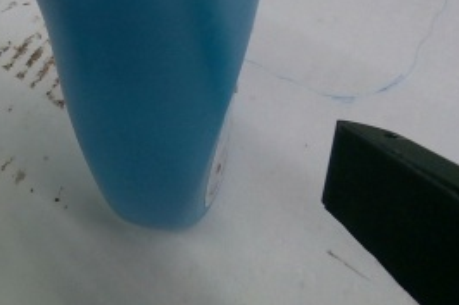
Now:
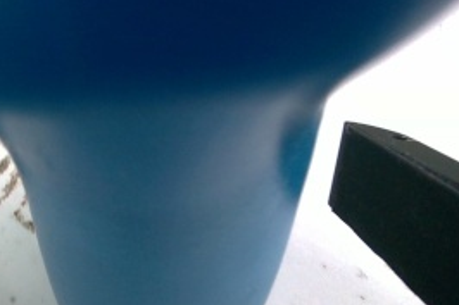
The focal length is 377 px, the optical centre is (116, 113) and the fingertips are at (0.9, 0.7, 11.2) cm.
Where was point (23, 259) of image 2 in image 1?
[53, 128]
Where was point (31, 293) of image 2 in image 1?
[60, 153]
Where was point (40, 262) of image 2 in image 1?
[70, 129]
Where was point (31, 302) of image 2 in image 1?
[60, 159]
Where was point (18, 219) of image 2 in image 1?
[49, 98]
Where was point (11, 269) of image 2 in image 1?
[44, 134]
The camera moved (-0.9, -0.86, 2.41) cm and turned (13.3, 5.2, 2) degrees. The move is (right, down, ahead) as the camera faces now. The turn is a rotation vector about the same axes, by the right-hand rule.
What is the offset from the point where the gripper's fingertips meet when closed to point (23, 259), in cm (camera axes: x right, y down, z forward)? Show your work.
In image 1: (53, 128)
Lens distortion: small
Corrected for the turn = (53, 128) rotated by (-13.3, -5.2, -2) degrees = (16, 222)
Disparity in y = 222 − 259 = -37 px
Pixels from centre = 222 − 113 = 109 px
Depth = (focal length × move down − pixels from centre × move ahead) / disparity = (377 × (-0.86) − 109 × 2.41) / (-37) = (-324.22 − 262.69) / (-37) = -586.91 / (-37) = 15.9 cm
Right of the camera = (x − centre x) × depth / focal length = (23 − 116) × 15.9 / 377 = -3.9 cm
Down from the camera = (y − centre y) × depth / focal length = (259 − 113) × 15.9 / 377 = 6.2 cm
Offset = (right, down, depth) − fingertips = (-3.9, 6.2, 15.9) − (0.9, 0.7, 11.2) = (-4.8, 5.5, 4.7) cm
Is that point where the fingertips would close? no
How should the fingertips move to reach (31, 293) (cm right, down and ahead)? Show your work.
In image 1: (60, 153)
Lens distortion: small
Corrected for the turn = (60, 153) rotated by (-13.3, -5.2, -2) degrees = (23, 250)
Disparity in y = 250 − 293 = -43 px
Pixels from centre = 250 − 113 = 137 px
Depth = (focal length × move down − pixels from centre × move ahead) / disparity = (377 × (-0.86) − 137 × 2.41) / (-43) = (-324.22 − 330.17) / (-43) = -654.39 / (-43) = 15.2 cm
Right of the camera = (x − centre x) × depth / focal length = (31 − 116) × 15.2 / 377 = -3.4 cm
Down from the camera = (y − centre y) × depth / focal length = (293 − 113) × 15.2 / 377 = 7.3 cm
Offset = (right, down, depth) − fingertips = (-3.4, 7.3, 15.2) − (0.9, 0.7, 11.2) = (-4.3, 6.6, 4.0) cm
Is that point where the fingertips would close? no
